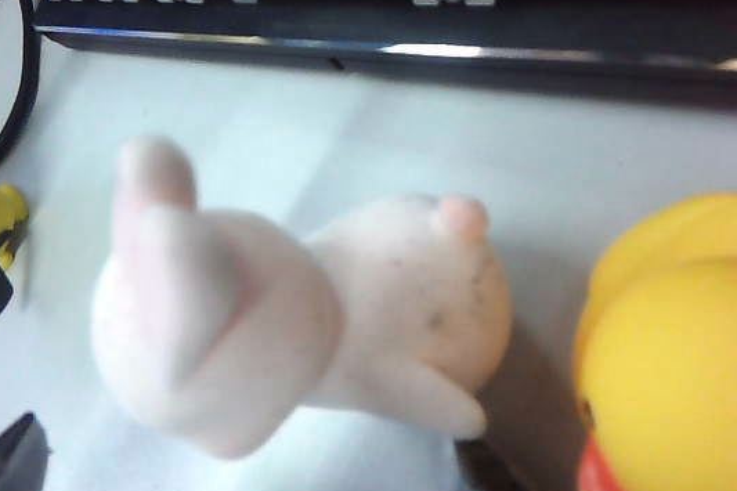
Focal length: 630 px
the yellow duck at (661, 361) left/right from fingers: 0.045 meters right.
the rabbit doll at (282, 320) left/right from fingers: 0.006 meters right.
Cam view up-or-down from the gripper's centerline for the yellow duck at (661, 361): Up.
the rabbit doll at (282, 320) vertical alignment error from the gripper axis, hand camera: 0.024 meters up.
